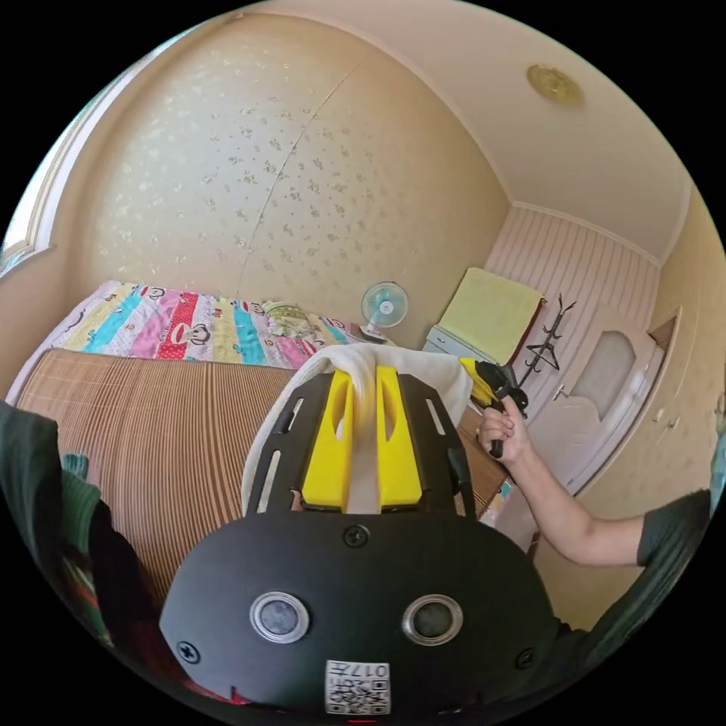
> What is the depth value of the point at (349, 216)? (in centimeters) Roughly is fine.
160 cm
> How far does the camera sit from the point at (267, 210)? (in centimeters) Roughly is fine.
124 cm
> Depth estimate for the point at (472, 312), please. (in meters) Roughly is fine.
2.78 m
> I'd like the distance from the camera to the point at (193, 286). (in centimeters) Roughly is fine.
122 cm
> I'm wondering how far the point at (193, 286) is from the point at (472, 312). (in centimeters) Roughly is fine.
325 cm
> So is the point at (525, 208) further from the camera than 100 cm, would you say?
yes
